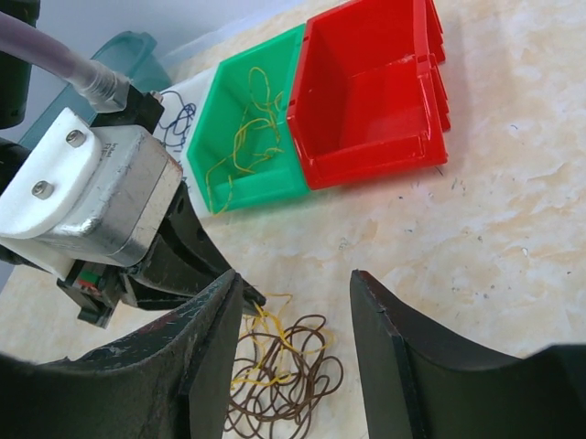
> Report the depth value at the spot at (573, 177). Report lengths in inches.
approx. 10.3 inches
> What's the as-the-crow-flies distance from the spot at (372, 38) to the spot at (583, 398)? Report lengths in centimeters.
approx. 42.5 centimeters
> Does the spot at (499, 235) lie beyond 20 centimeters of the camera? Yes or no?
yes
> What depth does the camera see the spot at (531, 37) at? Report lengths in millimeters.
approx. 339 millimeters
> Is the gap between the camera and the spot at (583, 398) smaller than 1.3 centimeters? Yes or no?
no
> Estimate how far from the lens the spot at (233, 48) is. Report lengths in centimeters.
approx. 66.9 centimeters
